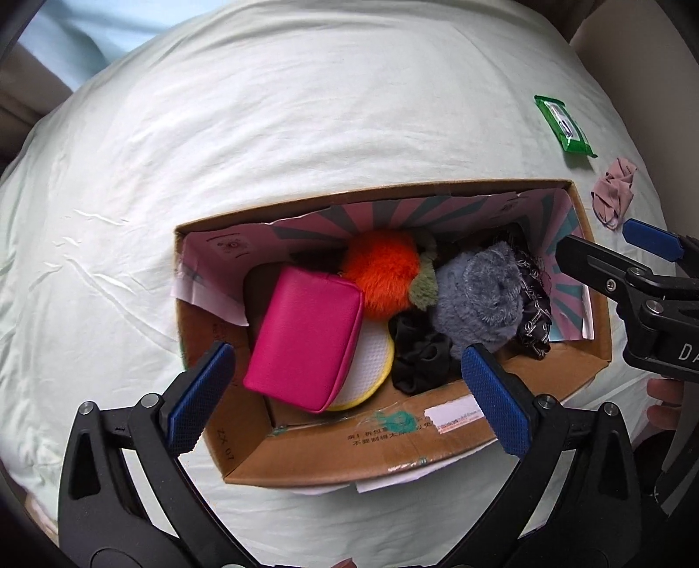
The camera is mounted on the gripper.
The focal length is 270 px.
[request] Estimate the distance between the camera and pixel [486, 113]. Give it in cm. Answer in JSON.
[reply] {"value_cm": 27.4}
[request] Tell which is farther away: pixel [541, 232] or pixel [541, 382]. Answer in JSON.
[reply] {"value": "pixel [541, 232]"}
[request] Along the viewing direction, how far away is pixel [396, 175] (cm)? Answer in JSON.
[reply] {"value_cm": 25.7}
[request] What's the z-distance of pixel [330, 360] from the camera (cm)? Answer in JSON.
[reply] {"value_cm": 17.3}
[request] How far back from the lens is pixel [412, 179] (cm)? Answer in JSON.
[reply] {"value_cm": 25.7}
[request] How far apart, point to point, are pixel [501, 469] and pixel [486, 113] (cm)? Answer in JSON.
[reply] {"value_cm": 43.2}
[request] How far away from the viewer does pixel [501, 469] sit (cm)? Answer in JSON.
[reply] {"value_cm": 20.0}
